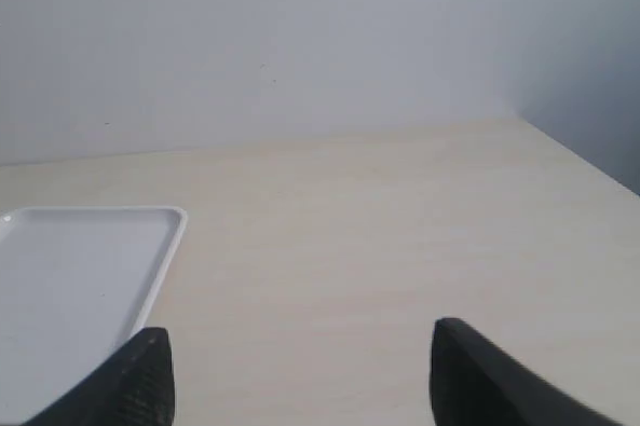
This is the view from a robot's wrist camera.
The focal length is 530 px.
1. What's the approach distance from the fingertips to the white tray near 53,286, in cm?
About 29.7 centimeters, forward only.
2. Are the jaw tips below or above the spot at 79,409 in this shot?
The jaw tips appear above the spot at 79,409 in the shot.
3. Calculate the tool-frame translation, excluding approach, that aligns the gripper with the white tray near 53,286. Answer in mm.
The gripper should go 197 millimeters left and 138 millimeters down.
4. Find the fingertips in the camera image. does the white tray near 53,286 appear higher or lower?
The white tray near 53,286 is higher in the camera image.
